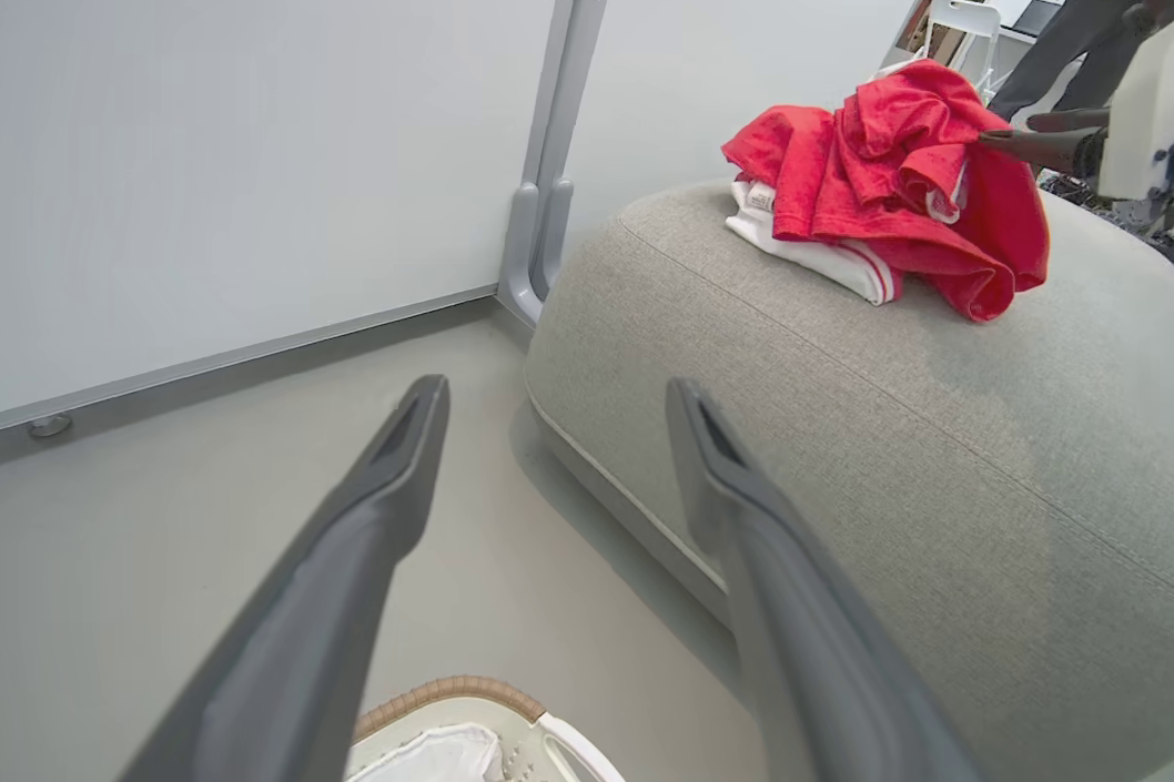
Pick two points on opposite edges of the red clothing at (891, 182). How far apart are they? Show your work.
Real span: about 18.7 cm
Endpoints: (845, 104), (974, 320)
Span in pixels = sqrt((974 - 845)^2 + (320 - 104)^2) = 252 px
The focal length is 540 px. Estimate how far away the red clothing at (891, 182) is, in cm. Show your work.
Depth = focal length * real span / span in pixels = 540 * 18.7 / 252 = 40.1 cm
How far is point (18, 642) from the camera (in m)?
0.40
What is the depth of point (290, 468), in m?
0.58
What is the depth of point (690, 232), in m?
0.46
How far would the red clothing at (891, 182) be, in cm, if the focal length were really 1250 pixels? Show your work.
Depth = focal length * real span / span in pixels = 1250 * 18.7 / 252 = 92.8 cm
